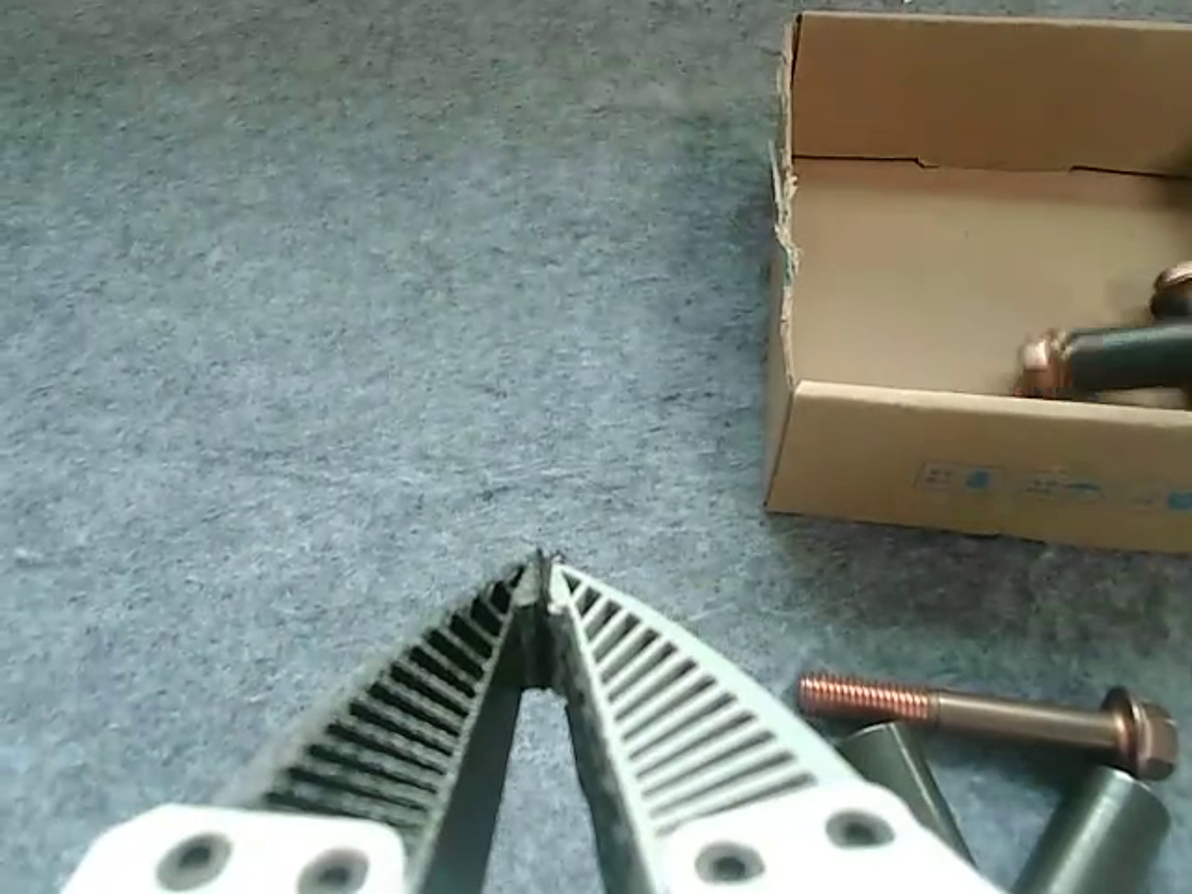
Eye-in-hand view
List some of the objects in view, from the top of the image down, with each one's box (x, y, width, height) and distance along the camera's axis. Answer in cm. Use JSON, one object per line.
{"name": "cardboard box", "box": [765, 13, 427, 538], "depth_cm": 28.5}
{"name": "dark gray cylinder", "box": [1063, 318, 129, 75], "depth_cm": 21.4}
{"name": "copper bolt", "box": [1015, 330, 56, 69], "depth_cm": 22.1}
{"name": "copper bolt", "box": [795, 674, 384, 105], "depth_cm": 16.8}
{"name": "dark gray cylinder", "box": [838, 723, 134, 139], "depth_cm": 16.9}
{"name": "dark gray cylinder", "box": [1013, 767, 157, 127], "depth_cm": 15.9}

